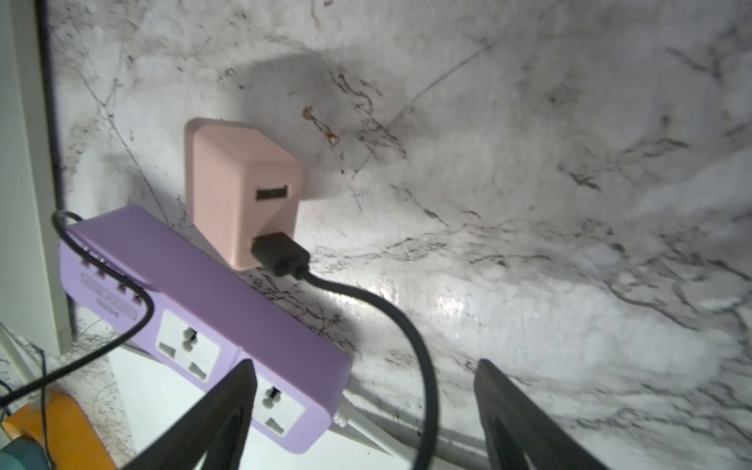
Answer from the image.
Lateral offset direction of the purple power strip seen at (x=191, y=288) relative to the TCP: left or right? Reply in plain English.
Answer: Left for the purple power strip.
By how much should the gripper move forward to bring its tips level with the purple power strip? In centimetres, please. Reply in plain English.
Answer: 4 cm or so.
